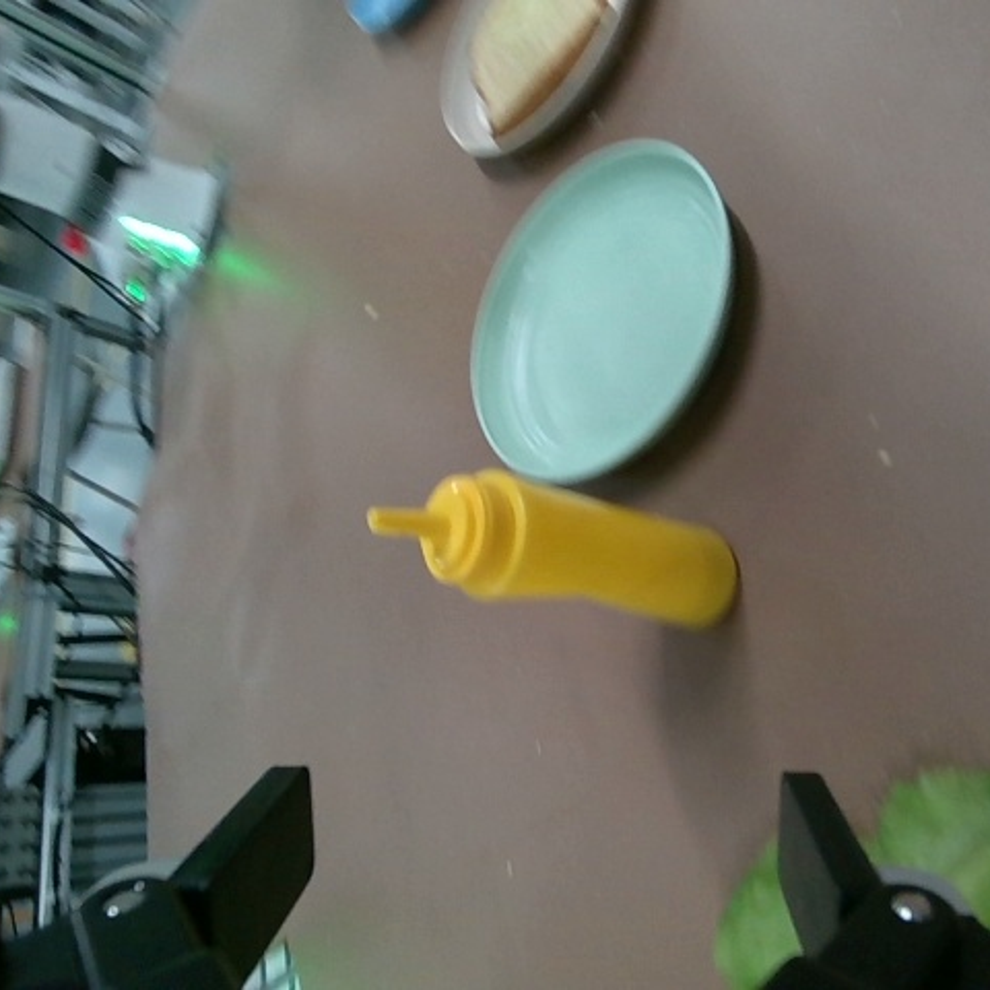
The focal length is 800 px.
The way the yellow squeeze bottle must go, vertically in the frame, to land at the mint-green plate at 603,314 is up.
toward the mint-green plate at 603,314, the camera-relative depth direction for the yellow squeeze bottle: farther
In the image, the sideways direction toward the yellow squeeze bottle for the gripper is left.
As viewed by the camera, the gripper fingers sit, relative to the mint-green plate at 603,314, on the left.
